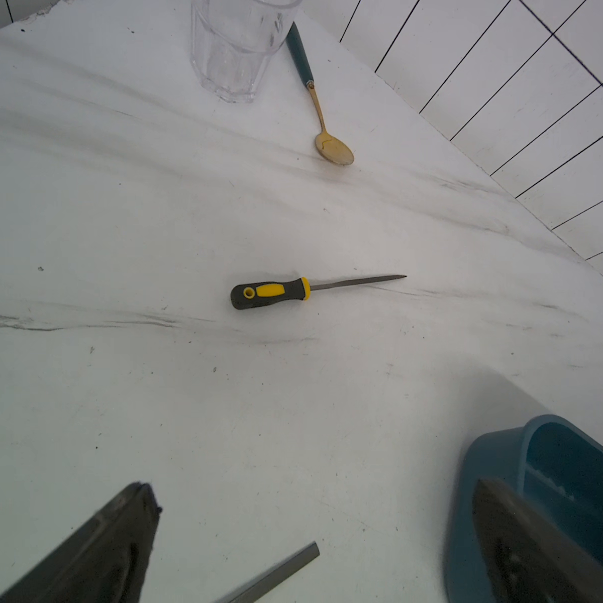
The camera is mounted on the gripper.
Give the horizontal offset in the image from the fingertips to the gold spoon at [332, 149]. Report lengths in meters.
right by 0.032 m

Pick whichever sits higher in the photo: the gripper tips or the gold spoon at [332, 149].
the gold spoon at [332, 149]

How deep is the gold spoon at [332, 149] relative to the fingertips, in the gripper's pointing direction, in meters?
0.300 m

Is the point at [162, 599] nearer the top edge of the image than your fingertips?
no

